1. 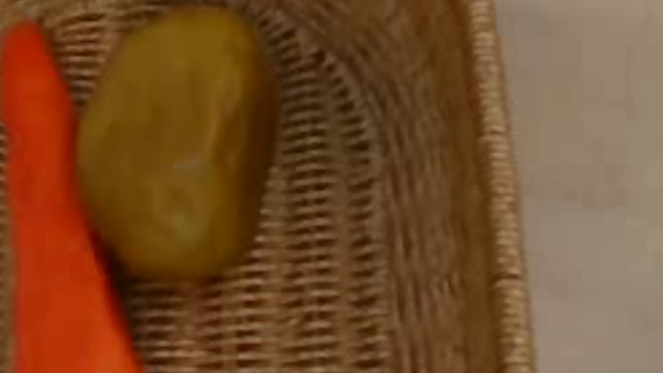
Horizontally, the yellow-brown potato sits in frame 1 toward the left.
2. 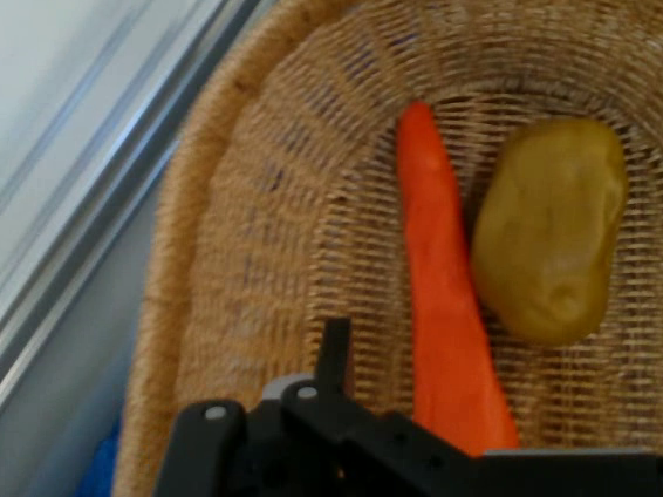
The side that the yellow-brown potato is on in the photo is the right.
